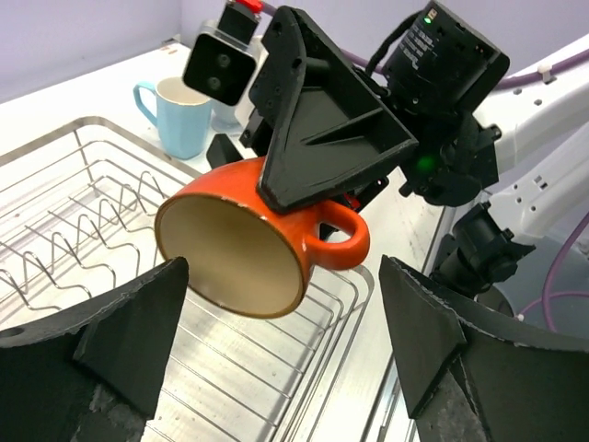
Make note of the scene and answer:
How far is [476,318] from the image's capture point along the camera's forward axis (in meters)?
0.08

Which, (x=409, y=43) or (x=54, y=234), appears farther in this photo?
(x=54, y=234)

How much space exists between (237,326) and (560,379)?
405 mm

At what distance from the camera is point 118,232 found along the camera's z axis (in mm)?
466

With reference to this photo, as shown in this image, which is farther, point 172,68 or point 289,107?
point 172,68

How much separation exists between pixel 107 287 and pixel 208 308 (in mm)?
119

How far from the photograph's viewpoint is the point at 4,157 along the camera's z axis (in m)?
0.38

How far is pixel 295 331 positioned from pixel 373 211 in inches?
10.89

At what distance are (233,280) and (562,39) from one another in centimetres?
68.4

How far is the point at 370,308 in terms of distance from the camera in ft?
1.64

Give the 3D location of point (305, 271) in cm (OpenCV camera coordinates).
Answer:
(0.2, 1.7, 12.7)

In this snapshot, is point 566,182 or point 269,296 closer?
point 269,296

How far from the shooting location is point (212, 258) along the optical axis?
0.485 ft

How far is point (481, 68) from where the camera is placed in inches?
8.80

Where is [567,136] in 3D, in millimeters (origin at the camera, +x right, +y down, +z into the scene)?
(461, -150, 613)

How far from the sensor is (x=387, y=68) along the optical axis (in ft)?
0.80

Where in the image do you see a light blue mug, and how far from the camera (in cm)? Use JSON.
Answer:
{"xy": [179, 114], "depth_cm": 51.4}

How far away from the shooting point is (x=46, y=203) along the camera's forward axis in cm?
46.5
